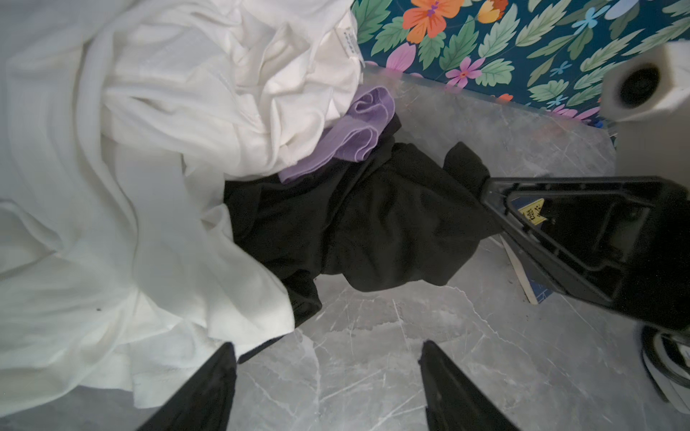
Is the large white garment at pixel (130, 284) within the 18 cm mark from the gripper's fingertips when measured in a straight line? yes
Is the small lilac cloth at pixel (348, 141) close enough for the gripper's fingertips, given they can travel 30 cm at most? yes
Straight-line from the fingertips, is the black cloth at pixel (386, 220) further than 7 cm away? yes
